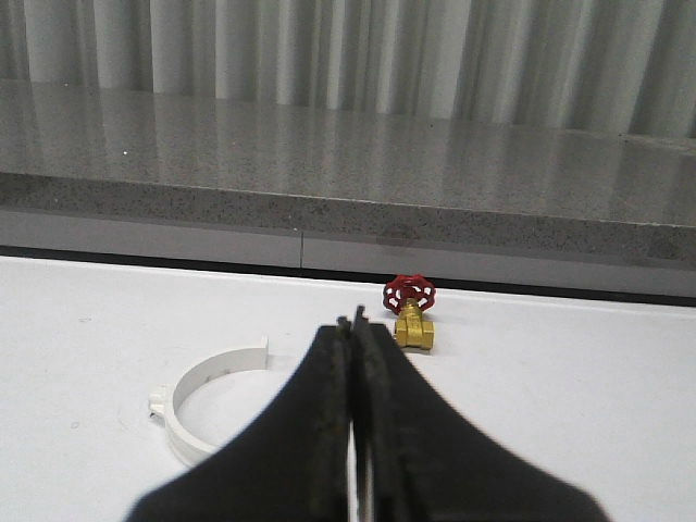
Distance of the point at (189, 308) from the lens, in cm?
approx. 52.6 centimeters
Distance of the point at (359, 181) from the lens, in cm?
approx. 63.5 centimeters
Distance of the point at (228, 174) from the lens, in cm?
approx. 61.8 centimeters
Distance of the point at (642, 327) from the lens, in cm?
approx. 55.3 centimeters
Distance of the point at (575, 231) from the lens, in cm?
approx. 56.3 centimeters
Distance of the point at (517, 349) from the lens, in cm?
approx. 49.8 centimeters
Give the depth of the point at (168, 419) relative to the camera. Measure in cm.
approx. 35.8 centimeters
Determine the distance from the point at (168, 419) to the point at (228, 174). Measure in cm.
approx. 32.5 centimeters
